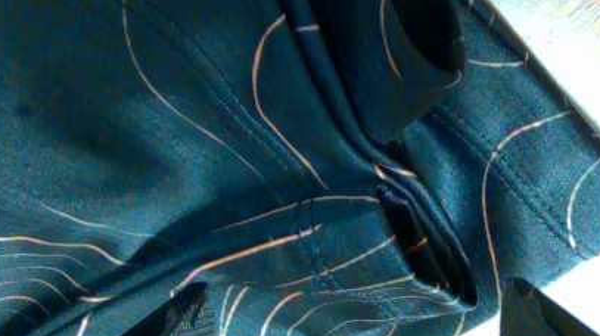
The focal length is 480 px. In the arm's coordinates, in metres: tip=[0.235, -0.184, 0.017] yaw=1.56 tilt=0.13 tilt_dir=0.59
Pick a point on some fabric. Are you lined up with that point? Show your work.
Fabric: at (221, 100)
Going straight down, the gripper lands at: (346, 240)
Error right in the image ≈ -0.024 m
Error up in the image ≈ 0.037 m
Image right, in the arm's axes = (cos(yaw), sin(yaw)) = (cos(1.56), sin(1.56)) = (0.011, 1.000)
Image up, in the arm's axes = (-sin(yaw), cos(yaw)) = (-1.000, 0.011)
Move = error right × image right + error up × image up = -0.024 × (0.011, 1.000) + 0.037 × (-1.000, 0.011) = (-0.037, -0.024) m
Goal = tip + move = (0.235, -0.184) + (-0.037, -0.024) = (0.198, -0.208) m
Distance to move = √((-0.037)² + (-0.024)²) = 0.044 m
Lined up (within 0.02 m)? 0.044 ≥ 0.02, so no
